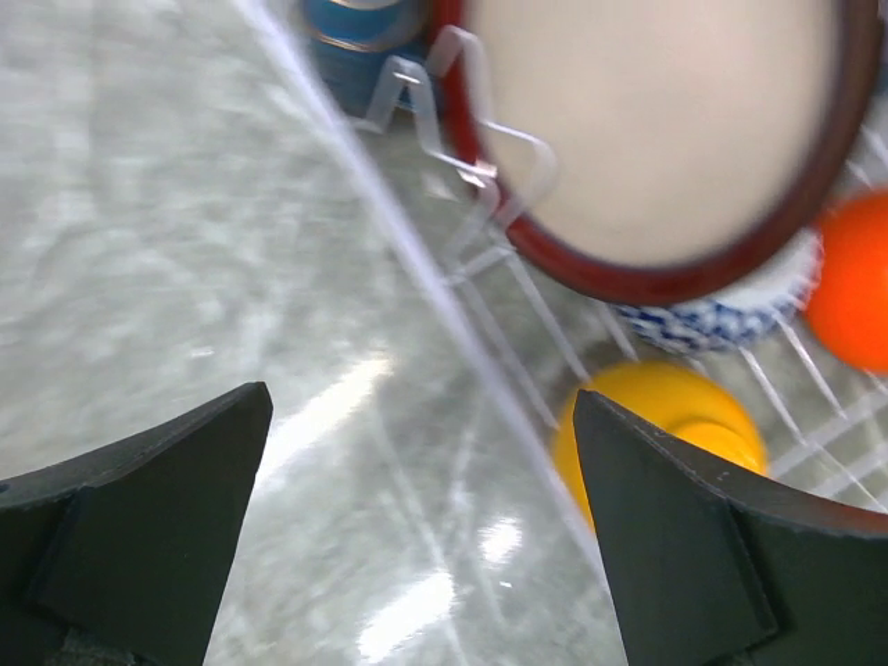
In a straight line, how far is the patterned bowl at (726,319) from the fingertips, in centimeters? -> It's 19.4 cm.
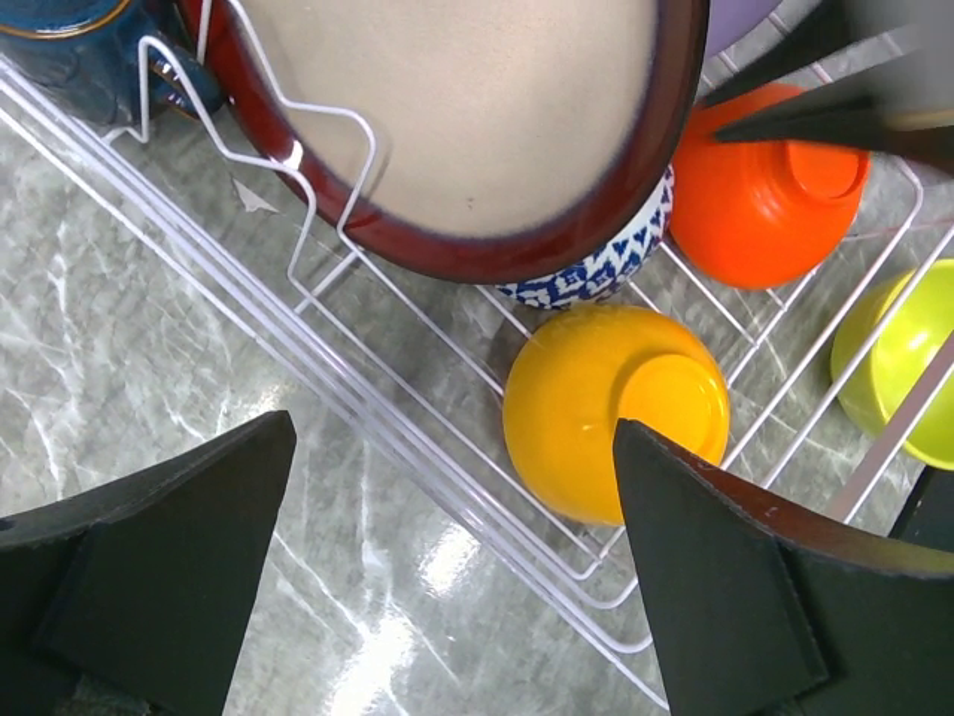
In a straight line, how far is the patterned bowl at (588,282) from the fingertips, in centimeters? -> It's 13.7 cm.
